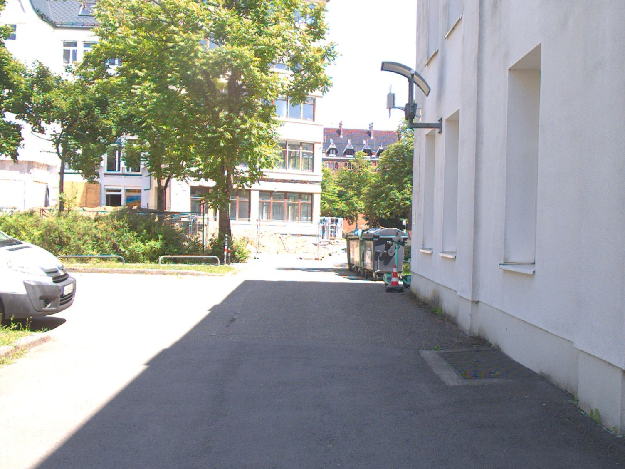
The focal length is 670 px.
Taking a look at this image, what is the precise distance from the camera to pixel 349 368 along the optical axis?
709 cm

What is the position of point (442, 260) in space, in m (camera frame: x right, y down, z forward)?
(2.32, 0.44, 11.90)

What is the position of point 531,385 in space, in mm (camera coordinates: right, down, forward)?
(2072, 1359, 6260)

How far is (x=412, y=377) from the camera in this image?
671 centimetres

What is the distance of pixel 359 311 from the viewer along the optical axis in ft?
39.0

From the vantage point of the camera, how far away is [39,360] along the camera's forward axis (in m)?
7.56

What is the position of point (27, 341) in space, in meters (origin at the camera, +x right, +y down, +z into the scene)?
(-3.31, 1.19, 7.99)

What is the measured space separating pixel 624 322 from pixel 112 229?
22.1 m

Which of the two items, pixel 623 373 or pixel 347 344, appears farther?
pixel 347 344

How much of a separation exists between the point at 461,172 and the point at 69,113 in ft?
57.8

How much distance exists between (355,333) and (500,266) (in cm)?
225

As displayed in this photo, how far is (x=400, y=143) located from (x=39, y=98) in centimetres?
4576

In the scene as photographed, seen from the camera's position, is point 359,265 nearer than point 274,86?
Yes

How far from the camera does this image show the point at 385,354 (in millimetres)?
7895

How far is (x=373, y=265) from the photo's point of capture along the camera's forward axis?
18.8 meters

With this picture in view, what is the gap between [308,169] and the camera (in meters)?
60.5

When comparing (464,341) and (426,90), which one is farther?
(426,90)

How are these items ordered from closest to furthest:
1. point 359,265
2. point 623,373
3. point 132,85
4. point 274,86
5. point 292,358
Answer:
1. point 623,373
2. point 292,358
3. point 359,265
4. point 274,86
5. point 132,85

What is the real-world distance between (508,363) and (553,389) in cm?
129

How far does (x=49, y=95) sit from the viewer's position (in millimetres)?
24039

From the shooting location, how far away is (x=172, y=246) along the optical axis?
25456 mm

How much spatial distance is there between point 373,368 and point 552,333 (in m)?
1.88

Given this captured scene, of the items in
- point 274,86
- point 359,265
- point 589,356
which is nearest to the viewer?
point 589,356
